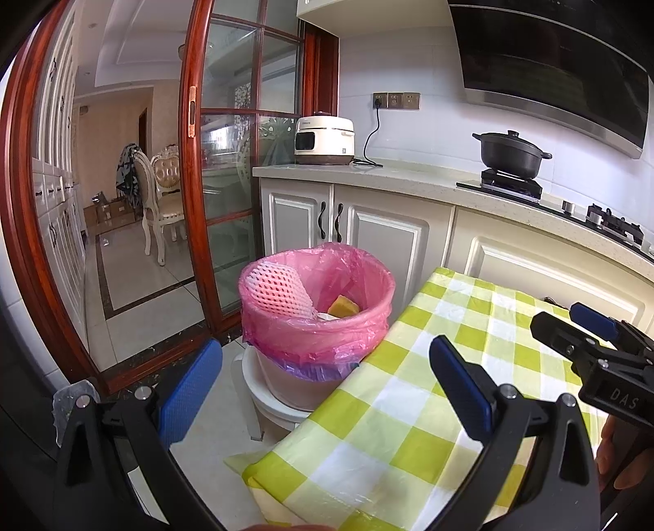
Q1. How far does point (480, 331) lie from the point of view of this shot?
A1. Approximately 37.0 centimeters.

Q2. what is distance of point (349, 383) to the camera
A2. Approximately 29.2 centimeters.

Q3. distance point (480, 331) and point (165, 170)
A3. Approximately 339.4 centimeters.

Q4. Looking at this photo, would you say point (263, 302) is nearer to the camera than point (126, 186)? (Y/N)
A4. Y.

Q5. Tell me how far into the scene point (303, 385) sits, measured from the camera.
A5. Approximately 33.2 centimeters.

Q6. Camera-to-point (370, 434) range?
A6. Approximately 22.5 centimeters.

Q7. Judging from the image, how far is point (349, 383) from point (370, 434)?
A7. Approximately 7.8 centimeters.

Q8. What's the distance to point (165, 170) from the camera position?
A8. Approximately 250.9 centimeters.

